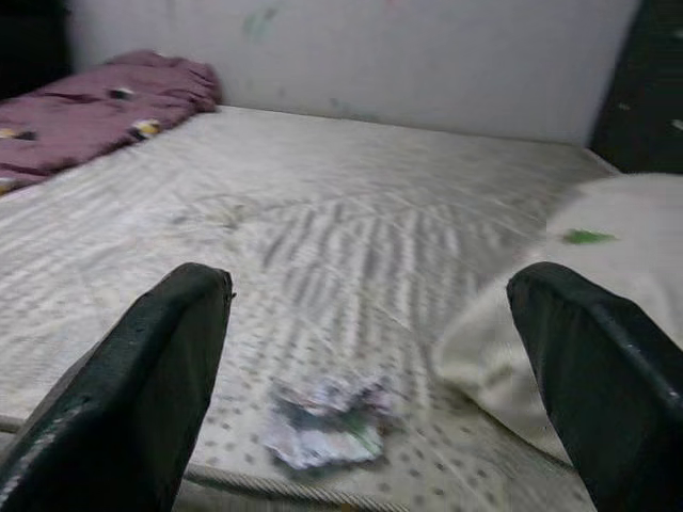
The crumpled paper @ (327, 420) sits 0.38 m from the camera.
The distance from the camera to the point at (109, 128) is 1.05 m.
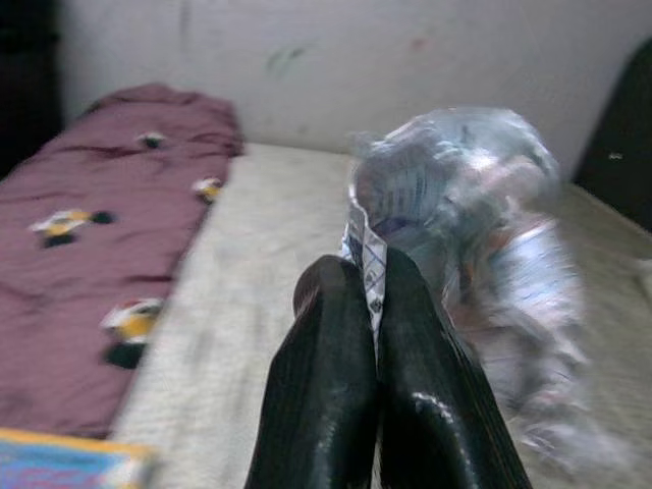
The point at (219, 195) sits 1.00 m from the camera.
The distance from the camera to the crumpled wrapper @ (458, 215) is 0.12 m.
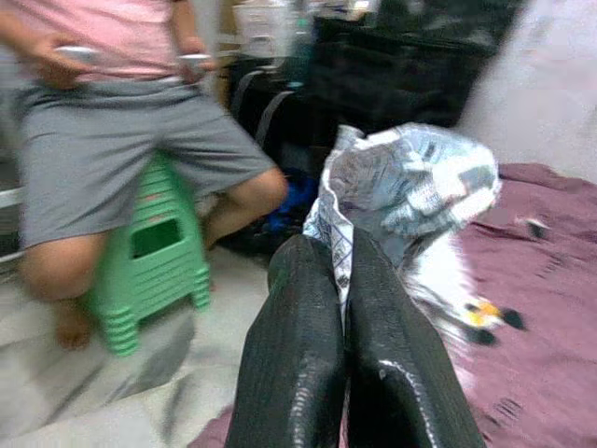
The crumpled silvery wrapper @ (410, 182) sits 0.11 m from the camera.
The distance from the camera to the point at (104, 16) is 0.79 m.
